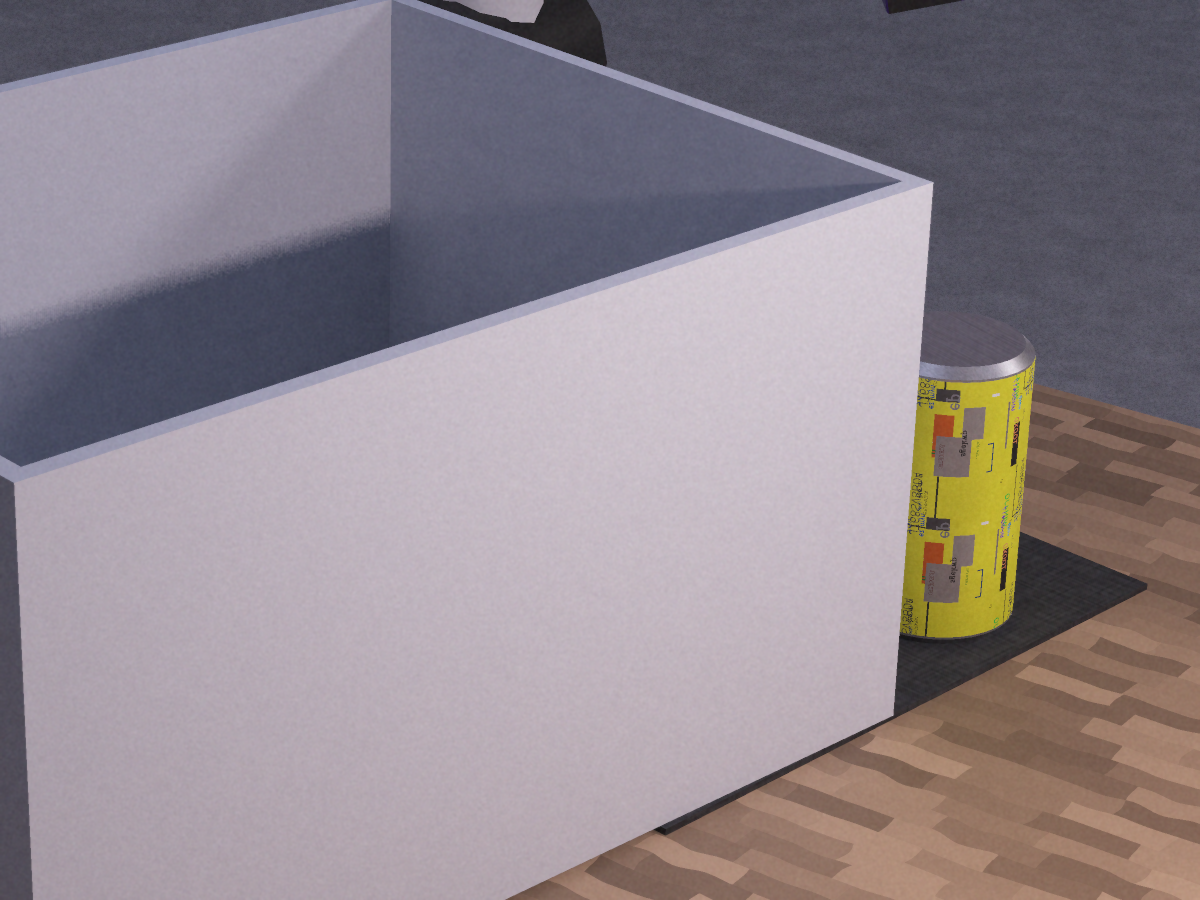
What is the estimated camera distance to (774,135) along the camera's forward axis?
126.9cm

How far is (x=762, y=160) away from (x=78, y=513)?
0.378 m

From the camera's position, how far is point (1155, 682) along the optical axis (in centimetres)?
135.5

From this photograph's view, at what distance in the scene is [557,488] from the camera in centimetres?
113.7

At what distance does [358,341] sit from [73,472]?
18.97 inches

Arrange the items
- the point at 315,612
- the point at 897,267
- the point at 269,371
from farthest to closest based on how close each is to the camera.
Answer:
the point at 269,371 > the point at 897,267 > the point at 315,612

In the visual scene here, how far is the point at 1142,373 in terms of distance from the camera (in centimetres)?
393.7

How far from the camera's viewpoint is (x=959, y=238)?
4323 millimetres

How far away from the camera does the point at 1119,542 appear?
147.2cm

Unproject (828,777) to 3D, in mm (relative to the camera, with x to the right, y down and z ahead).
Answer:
(86, 124, 1278)

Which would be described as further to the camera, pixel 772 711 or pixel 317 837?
pixel 772 711

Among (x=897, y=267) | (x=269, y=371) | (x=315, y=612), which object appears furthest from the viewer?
(x=269, y=371)

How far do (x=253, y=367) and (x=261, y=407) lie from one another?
397mm

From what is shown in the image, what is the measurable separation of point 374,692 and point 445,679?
0.103 ft

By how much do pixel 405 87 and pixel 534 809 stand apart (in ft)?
1.214

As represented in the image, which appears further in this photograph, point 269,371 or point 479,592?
point 269,371

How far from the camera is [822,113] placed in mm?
4759

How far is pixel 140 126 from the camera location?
1.340 meters

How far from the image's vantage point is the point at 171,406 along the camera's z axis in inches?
55.08

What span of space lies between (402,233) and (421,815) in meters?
0.376

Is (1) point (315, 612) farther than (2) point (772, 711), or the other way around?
(2) point (772, 711)

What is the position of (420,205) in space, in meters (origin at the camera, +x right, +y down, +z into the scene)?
(-0.076, -0.104, 1.435)

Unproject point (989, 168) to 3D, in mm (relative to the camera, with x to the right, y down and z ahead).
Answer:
(525, -380, 4570)
